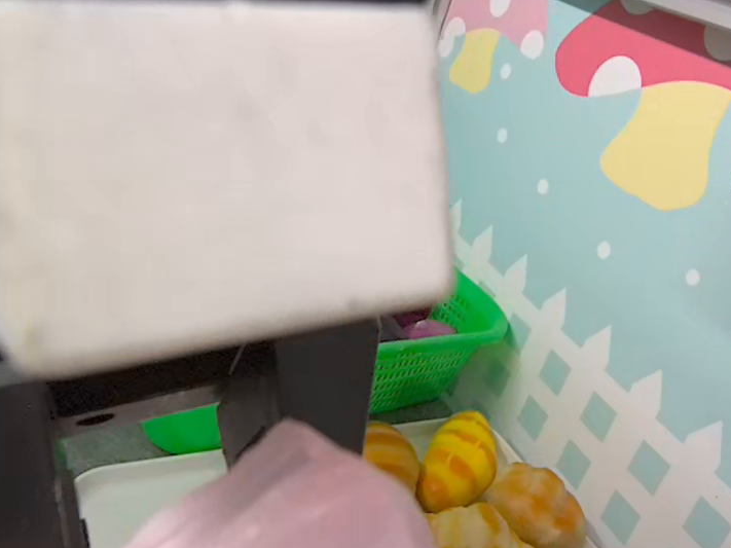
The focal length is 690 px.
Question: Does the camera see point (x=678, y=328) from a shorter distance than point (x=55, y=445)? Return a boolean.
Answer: False

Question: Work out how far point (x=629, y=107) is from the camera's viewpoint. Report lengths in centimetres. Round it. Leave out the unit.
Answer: 58

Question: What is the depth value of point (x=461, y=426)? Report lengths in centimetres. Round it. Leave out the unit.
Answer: 60

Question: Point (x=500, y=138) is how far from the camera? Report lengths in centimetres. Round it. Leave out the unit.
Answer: 72

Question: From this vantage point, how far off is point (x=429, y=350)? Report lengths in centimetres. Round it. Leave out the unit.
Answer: 59

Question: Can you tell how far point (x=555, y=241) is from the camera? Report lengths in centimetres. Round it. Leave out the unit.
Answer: 65

